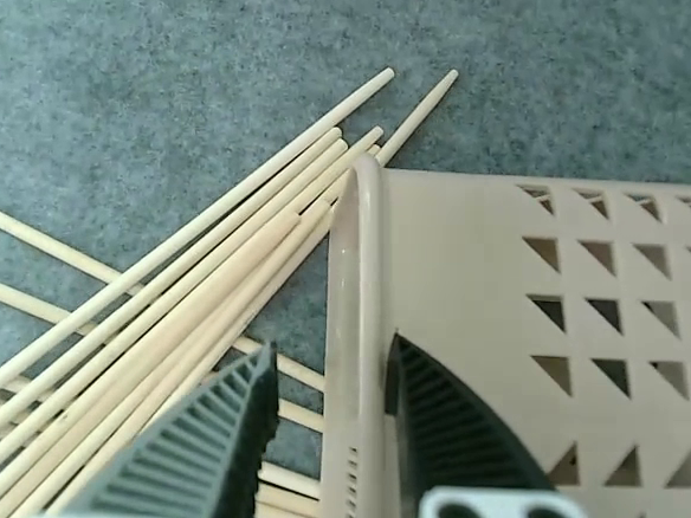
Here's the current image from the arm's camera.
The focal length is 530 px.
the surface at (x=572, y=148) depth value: 8.3 inches
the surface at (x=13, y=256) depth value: 6.9 inches
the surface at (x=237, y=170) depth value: 7.5 inches
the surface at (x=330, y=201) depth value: 7.5 inches
